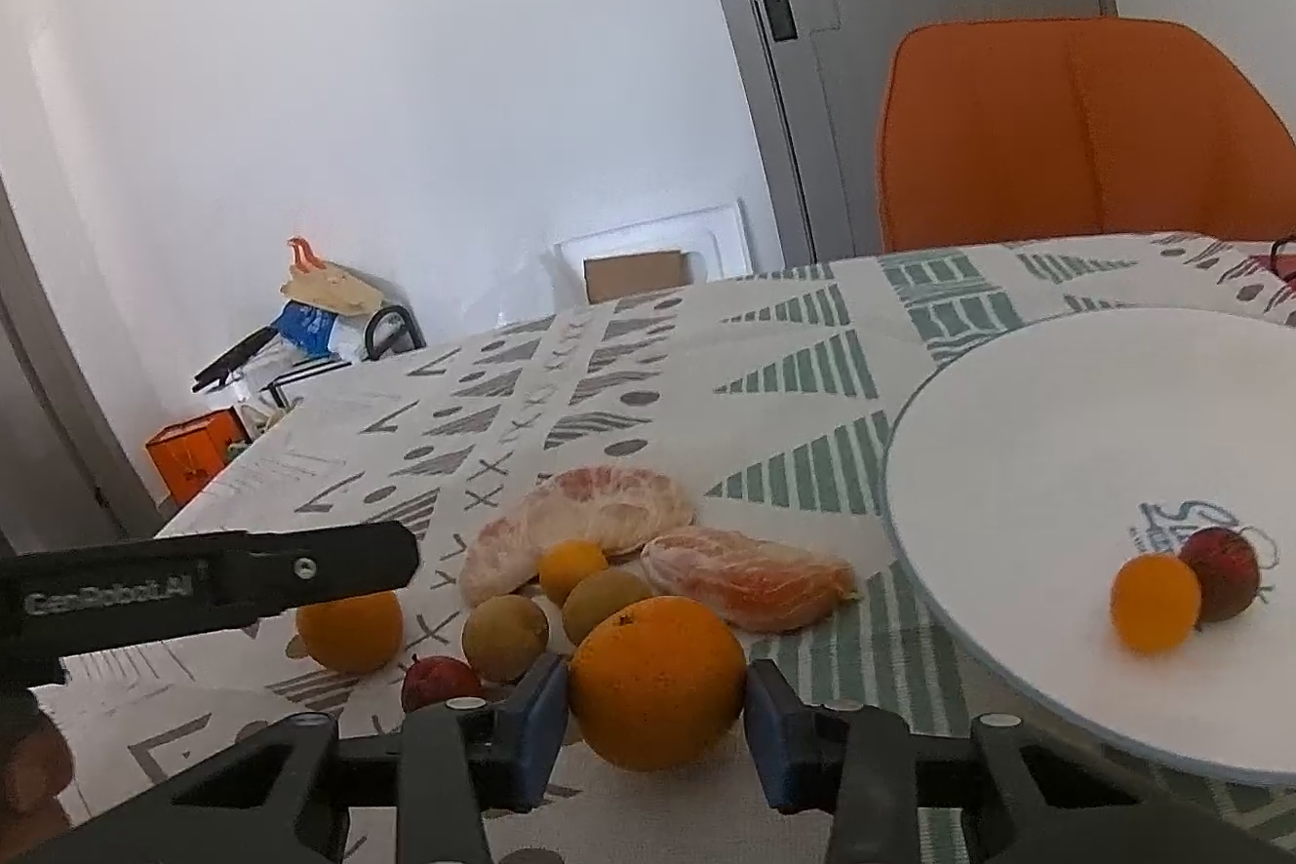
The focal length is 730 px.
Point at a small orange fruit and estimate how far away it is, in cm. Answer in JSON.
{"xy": [574, 571], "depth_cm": 22.9}
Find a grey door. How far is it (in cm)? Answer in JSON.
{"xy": [933, 1], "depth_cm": 120.1}
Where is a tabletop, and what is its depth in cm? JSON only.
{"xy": [738, 323], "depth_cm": 39.7}
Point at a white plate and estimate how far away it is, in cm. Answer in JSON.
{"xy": [1080, 401], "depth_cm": 22.3}
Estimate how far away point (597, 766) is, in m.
0.183
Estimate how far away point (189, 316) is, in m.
1.977
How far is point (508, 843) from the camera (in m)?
0.168
